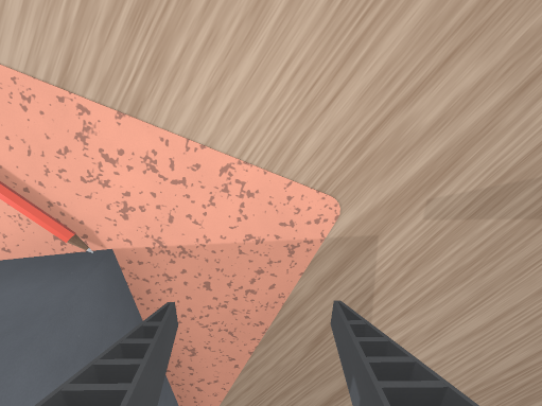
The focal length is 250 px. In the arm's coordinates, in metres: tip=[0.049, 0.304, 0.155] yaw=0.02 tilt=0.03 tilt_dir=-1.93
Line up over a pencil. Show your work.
Pencil: at (6, 194)
Where the gripper would land: (255, 225)
Offset right in the image ≈ -0.155 m
Offset up in the image ≈ 0.025 m
Image right, in the arm's axes = (cos(yaw), sin(yaw)) = (cos(0.02), sin(0.02)) = (1.000, 0.020)
Image up, in the arm's axes = (-sin(yaw), cos(yaw)) = (-0.020, 1.000)
Move = offset right × image right + offset up × image up = -0.155 × (1.000, 0.020) + 0.025 × (-0.020, 1.000) = (-0.155, 0.022) m
Target = tip + move = (0.049, 0.304) + (-0.155, 0.022) = (-0.106, 0.326) m
Distance to move = √((-0.155)² + 0.022²) = 0.157 m
Lined up before moving (within 0.02 m)? 0.157 ≥ 0.02, so no
